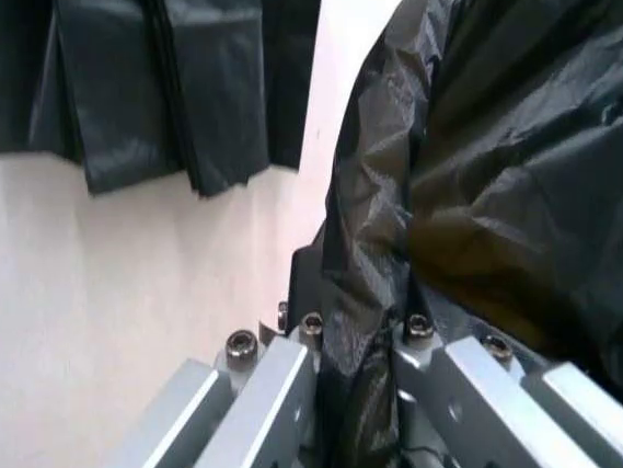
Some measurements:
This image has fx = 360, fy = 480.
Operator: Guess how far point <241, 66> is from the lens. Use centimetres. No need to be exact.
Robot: 36 cm
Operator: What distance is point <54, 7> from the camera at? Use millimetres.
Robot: 254 mm
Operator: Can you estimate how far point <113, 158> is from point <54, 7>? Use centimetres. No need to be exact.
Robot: 9 cm
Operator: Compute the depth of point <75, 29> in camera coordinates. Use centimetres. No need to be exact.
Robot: 26 cm
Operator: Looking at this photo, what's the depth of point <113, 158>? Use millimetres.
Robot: 301 mm
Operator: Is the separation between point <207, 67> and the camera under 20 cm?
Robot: no
